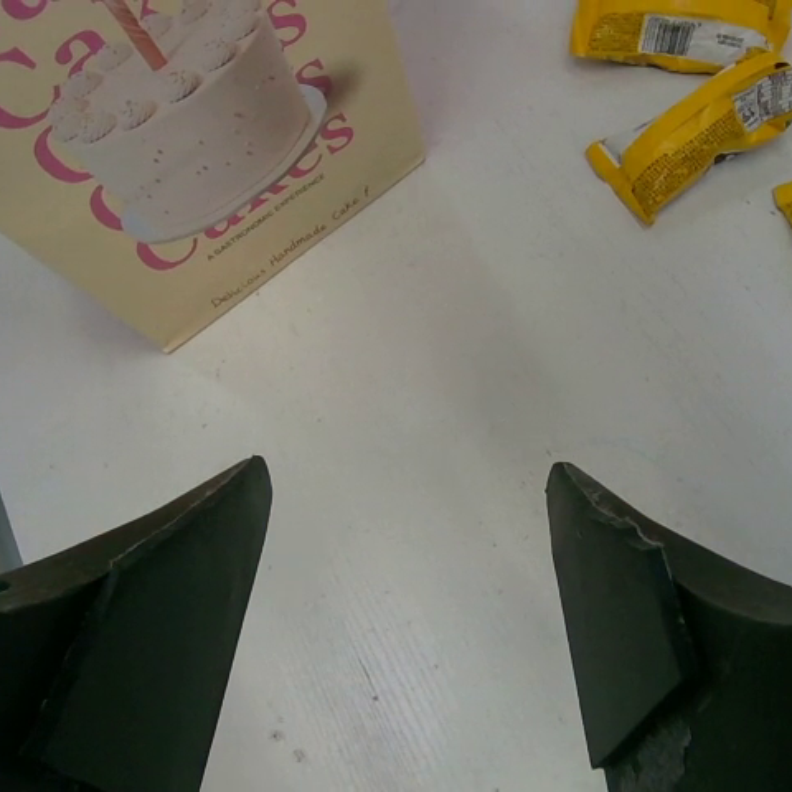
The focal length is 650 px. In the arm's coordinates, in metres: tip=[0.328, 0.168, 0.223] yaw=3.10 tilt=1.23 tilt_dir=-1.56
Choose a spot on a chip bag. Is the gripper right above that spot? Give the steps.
Chip bag: at (748, 106)
Where the gripper would land: (474, 564)
Offset right in the image: about 0.158 m
Offset up in the image: about 0.242 m
Image right, in the arm's axes = (cos(yaw), sin(yaw)) = (cos(3.10), sin(3.10)) = (-0.999, 0.042)
Image up, in the arm's axes = (-sin(yaw), cos(yaw)) = (-0.042, -0.999)
Move = offset right * image right + offset up * image up = 0.158 * (-0.999, 0.042) + 0.242 * (-0.042, -0.999) = (-0.168, -0.235) m
New position = tip + move = (0.328, 0.168) + (-0.168, -0.235) = (0.160, -0.067) m
Length of the move = sqrt((-0.168)^2 + (-0.235)^2) = 0.289 m
Lined up (within 0.02 m)? 0.289 >= 0.02, so no
